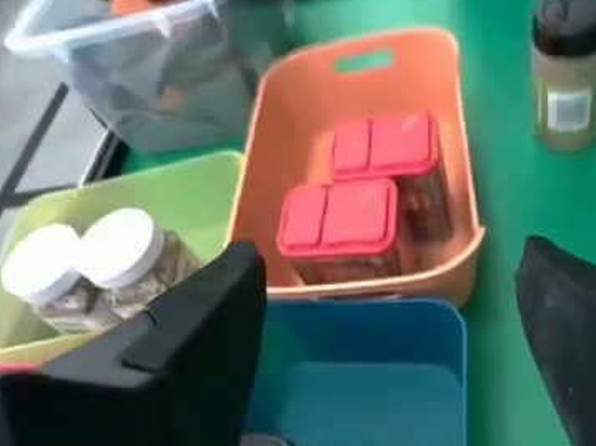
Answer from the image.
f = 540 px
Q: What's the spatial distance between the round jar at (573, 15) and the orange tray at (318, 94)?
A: 20.6 cm.
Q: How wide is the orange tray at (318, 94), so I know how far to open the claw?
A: 16.3 cm.
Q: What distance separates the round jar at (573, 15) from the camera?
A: 31.6 cm.
